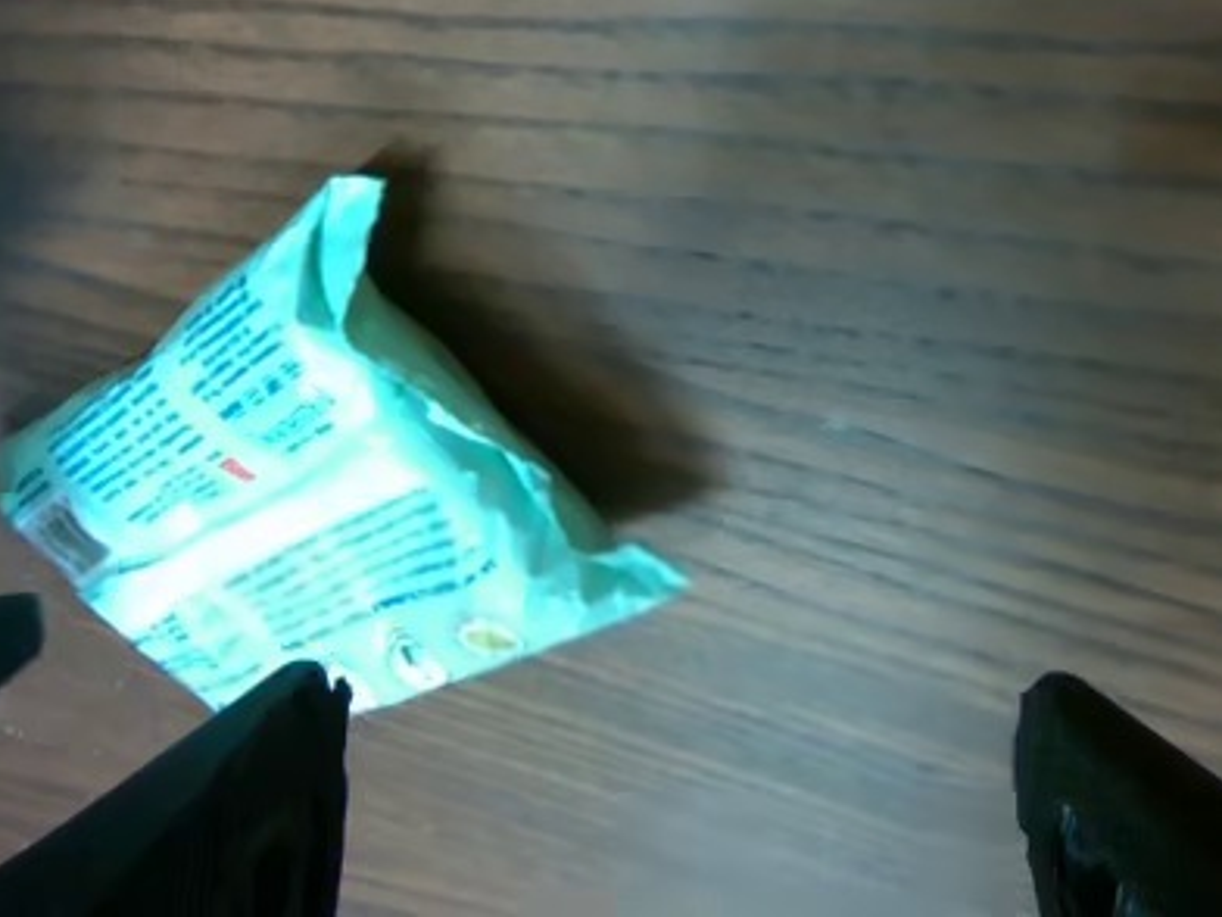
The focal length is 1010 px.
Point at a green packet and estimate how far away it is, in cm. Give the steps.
Location: (291, 506)
Edges: (175, 324), (446, 683)
Size in pixels = √((446 − 175)² + (683 − 324)²) = 450 px
True size ≈ 7.1 cm
Distance = focal length × true size / size in pixels = 1010 × 7.1 / 450 = 15.9 cm
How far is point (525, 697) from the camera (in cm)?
20.2
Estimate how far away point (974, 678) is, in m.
0.17
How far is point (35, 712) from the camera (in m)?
0.26
